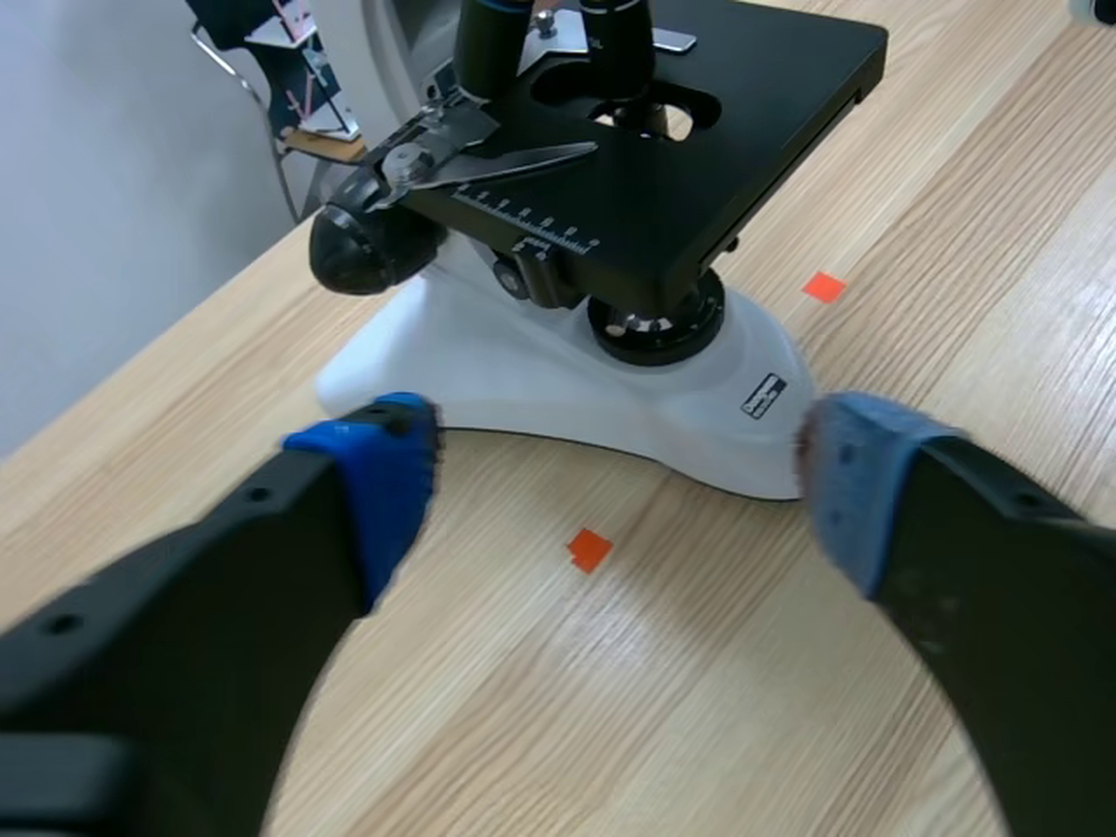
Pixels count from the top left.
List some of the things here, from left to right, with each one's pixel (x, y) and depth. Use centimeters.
1. chair: [300, 112], 120.8 cm
2. black and white microscope: [555, 197], 21.9 cm
3. orange square sticker: [588, 550], 35.1 cm
4. orange square sticker: [823, 286], 41.0 cm

